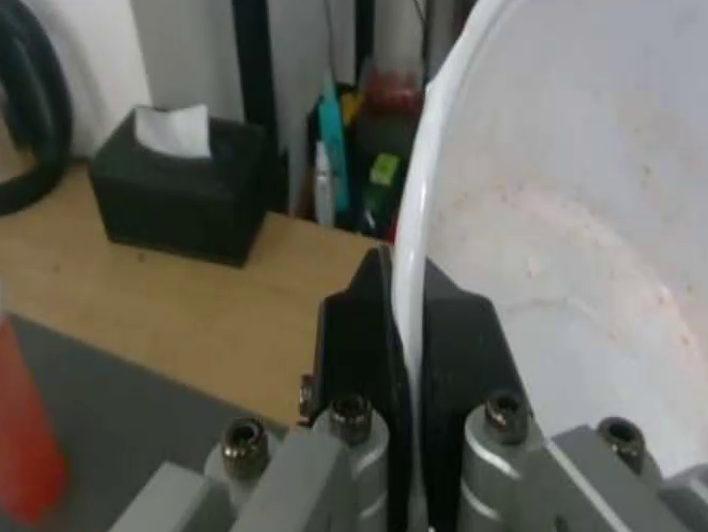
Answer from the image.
- range to the spot at column 240, row 56 (millimeters): 797
- range to the spot at column 10, row 33 (millimeters): 671
- range to the spot at column 68, row 277 (millimeters): 683
- range to the spot at column 696, row 451 (millimeters): 202
- range to the spot at column 472, row 445 (millimeters): 85
- range to the spot at column 387, row 99 (millimeters): 1198
- sensor-to-spot at column 498, row 124 distance (millimeters): 183
